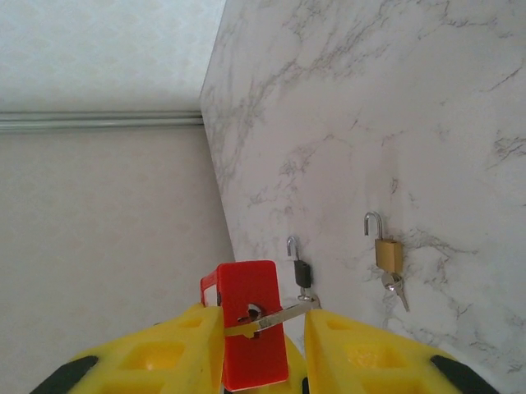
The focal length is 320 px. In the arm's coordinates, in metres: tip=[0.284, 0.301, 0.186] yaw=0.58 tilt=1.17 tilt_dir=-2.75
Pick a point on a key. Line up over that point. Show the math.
Key: pixel (283, 313)
Going straight down, the gripper lands at: (271, 322)
Gap right in the picture ≈ -0.001 m
Gap up in the picture ≈ 0.002 m
Picture right, in the arm's axes = (cos(yaw), sin(yaw)) = (cos(0.58), sin(0.58)) = (0.836, 0.548)
Picture up, in the arm's axes = (-sin(yaw), cos(yaw)) = (-0.548, 0.836)
Move = gap right × picture right + gap up × picture up = -0.001 × (0.836, 0.548) + 0.002 × (-0.548, 0.836) = (-0.002, 0.001) m
Target = tip + move = (0.284, 0.301) + (-0.002, 0.001) = (0.282, 0.302) m
Length of the move = √((-0.002)² + 0.001²) = 0.002 m
Lined up before moving (within 0.02 m)? 0.002 < 0.02, so yes
